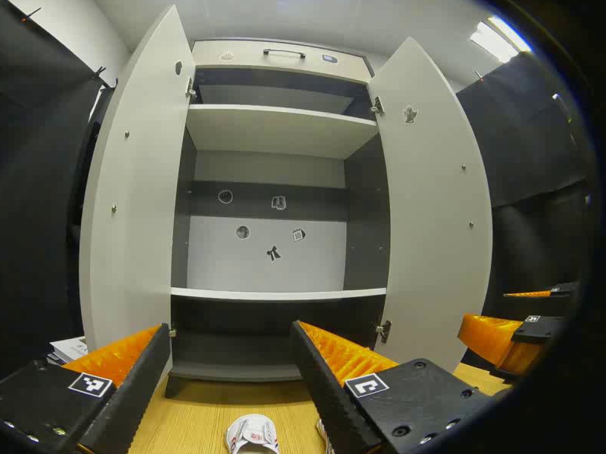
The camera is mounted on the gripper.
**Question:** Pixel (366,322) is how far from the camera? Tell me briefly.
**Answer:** Depth: 58 cm.

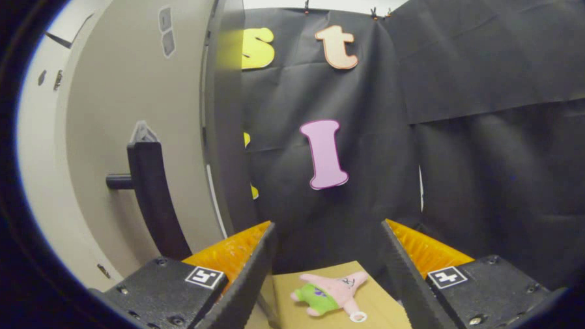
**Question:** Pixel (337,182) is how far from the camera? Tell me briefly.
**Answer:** Depth: 82 cm.

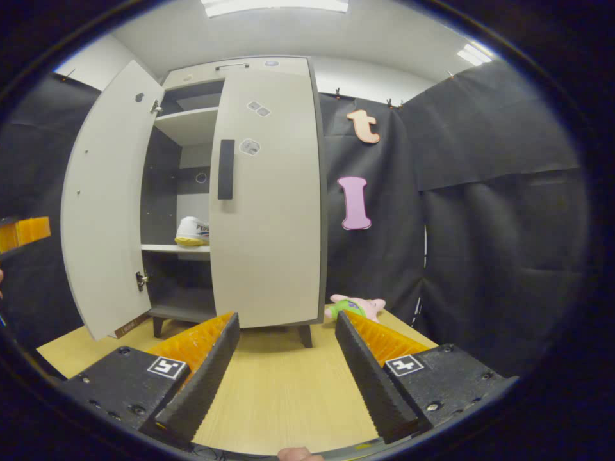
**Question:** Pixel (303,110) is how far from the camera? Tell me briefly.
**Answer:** Depth: 46 cm.

